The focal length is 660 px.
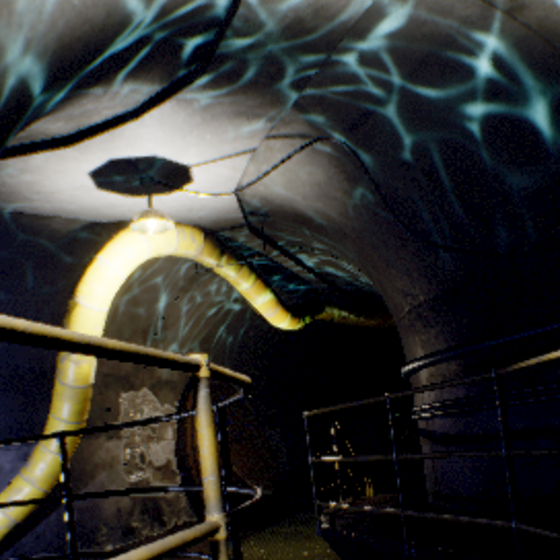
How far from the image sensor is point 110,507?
9198mm

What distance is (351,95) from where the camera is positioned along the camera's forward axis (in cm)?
587

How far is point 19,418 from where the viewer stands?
8576 mm

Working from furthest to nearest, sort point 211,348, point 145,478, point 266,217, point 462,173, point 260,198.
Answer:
point 211,348
point 145,478
point 266,217
point 260,198
point 462,173

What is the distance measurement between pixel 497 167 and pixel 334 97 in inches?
58.6

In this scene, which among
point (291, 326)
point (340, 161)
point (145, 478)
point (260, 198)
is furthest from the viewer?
point (291, 326)

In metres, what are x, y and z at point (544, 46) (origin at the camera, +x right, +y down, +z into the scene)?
(1.76, -1.49, 4.63)

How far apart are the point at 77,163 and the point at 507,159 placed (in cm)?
387

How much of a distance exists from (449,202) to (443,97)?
1023 mm

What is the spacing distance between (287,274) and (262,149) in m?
4.68

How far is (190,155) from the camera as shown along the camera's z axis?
666 cm

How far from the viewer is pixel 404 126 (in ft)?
19.4

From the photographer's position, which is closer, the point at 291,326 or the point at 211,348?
the point at 291,326

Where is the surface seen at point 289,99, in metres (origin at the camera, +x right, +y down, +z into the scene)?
(0.10, -1.42, 5.86)

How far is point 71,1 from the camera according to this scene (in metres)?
3.74

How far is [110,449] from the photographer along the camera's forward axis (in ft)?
31.2

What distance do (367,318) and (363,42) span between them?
10477 mm

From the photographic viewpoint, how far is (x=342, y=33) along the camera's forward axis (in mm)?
5057

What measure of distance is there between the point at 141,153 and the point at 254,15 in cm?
215

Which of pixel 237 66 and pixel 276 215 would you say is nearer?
pixel 237 66

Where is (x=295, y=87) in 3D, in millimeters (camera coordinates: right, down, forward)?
(144, -1471, 5680)

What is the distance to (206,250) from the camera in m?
8.75

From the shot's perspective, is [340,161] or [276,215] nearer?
[340,161]
